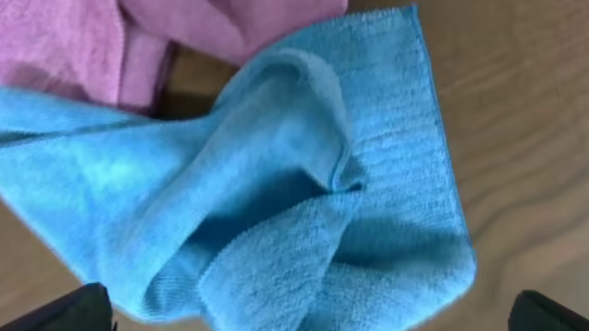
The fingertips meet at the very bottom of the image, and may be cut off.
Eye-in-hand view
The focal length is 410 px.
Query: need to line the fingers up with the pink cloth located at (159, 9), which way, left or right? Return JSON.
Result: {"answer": "left"}
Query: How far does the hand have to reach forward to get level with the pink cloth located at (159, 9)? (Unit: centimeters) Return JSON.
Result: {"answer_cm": 14.4}
